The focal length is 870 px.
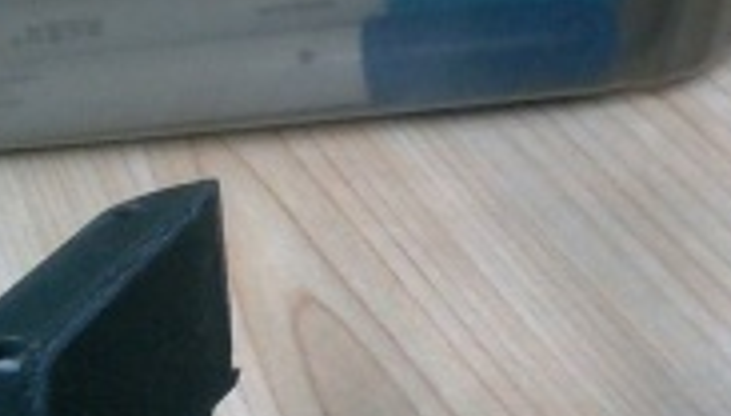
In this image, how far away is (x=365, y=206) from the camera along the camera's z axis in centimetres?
16.2

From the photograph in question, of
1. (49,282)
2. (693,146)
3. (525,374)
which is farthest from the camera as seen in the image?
(693,146)

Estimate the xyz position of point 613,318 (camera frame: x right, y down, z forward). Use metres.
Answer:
(0.041, 0.018, 0.138)

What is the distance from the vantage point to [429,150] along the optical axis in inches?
6.56

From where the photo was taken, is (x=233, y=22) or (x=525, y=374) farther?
(x=233, y=22)

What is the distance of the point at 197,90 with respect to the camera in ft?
0.552

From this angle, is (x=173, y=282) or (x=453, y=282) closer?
(x=173, y=282)

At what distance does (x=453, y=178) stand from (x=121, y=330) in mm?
94

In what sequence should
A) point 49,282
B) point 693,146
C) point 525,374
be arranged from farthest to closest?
1. point 693,146
2. point 525,374
3. point 49,282

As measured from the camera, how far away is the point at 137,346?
7.9 centimetres

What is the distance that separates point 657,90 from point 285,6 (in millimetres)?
74

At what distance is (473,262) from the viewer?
0.491 feet

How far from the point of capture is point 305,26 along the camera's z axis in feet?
0.541

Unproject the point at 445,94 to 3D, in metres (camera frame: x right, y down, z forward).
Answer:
(0.016, -0.022, 0.164)

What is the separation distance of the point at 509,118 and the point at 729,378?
0.065 m

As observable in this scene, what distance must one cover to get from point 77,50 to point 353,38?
54 millimetres

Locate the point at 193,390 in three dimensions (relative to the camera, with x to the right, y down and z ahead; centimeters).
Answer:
(-1.7, 1.8, 9.0)

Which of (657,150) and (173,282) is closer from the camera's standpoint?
(173,282)

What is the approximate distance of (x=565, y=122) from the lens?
165 millimetres

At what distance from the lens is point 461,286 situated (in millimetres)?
147

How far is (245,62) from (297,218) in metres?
0.031

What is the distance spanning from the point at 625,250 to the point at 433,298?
34 millimetres

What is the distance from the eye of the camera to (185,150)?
7.10 inches
